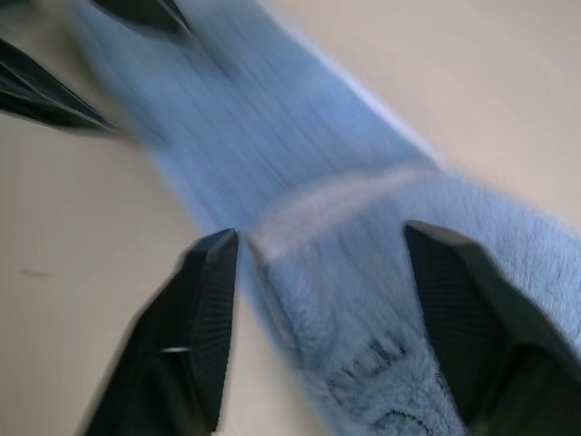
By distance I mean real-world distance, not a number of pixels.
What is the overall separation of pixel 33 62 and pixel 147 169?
0.056 meters

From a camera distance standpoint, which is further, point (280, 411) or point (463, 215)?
point (463, 215)

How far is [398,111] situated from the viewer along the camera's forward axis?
7.45 inches

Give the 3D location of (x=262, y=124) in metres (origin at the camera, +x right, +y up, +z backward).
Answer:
(-0.011, 0.046, -0.177)

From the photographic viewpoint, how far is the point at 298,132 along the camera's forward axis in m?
0.176

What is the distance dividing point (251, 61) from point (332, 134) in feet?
0.217

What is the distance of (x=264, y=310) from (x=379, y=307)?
0.039m

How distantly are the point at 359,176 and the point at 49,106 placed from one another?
12.3 centimetres

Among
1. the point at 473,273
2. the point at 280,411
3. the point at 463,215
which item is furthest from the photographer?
the point at 463,215

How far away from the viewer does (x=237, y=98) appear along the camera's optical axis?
18.5cm

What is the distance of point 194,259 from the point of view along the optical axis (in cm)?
7.7

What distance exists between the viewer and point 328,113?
0.603 feet

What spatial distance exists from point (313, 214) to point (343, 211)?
0.042ft

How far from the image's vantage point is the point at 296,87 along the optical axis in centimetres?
19.1

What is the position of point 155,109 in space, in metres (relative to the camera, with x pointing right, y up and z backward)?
(-0.064, 0.053, -0.177)

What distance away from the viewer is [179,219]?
14.9 centimetres

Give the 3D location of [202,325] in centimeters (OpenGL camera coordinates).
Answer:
(-1.5, -2.0, -6.7)

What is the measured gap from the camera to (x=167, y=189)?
0.512 feet

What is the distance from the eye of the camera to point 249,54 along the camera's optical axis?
0.661ft

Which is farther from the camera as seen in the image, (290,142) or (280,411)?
(290,142)

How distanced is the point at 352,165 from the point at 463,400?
0.372 feet

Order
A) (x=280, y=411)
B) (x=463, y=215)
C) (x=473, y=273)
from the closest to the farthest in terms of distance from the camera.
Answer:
(x=473, y=273) < (x=280, y=411) < (x=463, y=215)

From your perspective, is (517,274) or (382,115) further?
(382,115)
